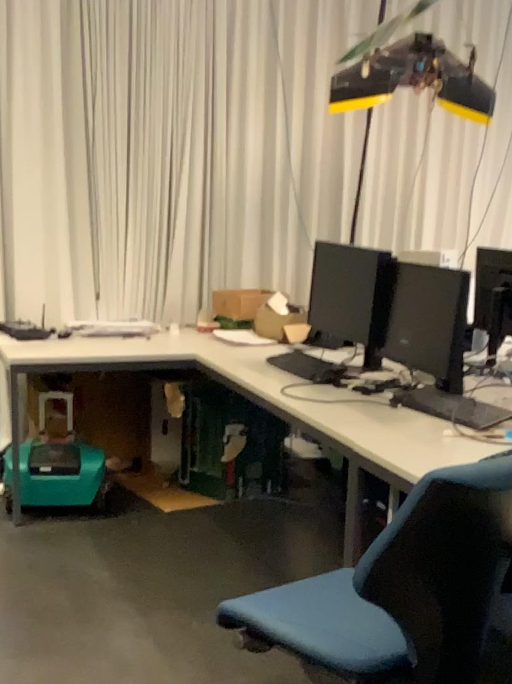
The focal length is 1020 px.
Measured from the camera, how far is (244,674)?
3.06 meters

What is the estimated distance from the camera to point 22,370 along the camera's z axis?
4.71 meters

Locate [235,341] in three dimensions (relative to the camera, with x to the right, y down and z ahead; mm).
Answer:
(-98, -4, 4742)

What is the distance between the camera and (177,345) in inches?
179

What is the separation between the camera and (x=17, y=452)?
4.51 meters

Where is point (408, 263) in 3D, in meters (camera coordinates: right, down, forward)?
(0.56, -0.29, 3.83)

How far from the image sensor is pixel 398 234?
200 inches

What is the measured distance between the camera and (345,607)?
2404 millimetres

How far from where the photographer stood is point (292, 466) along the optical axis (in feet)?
15.5

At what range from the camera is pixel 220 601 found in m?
2.85

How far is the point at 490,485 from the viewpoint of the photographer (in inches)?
76.2
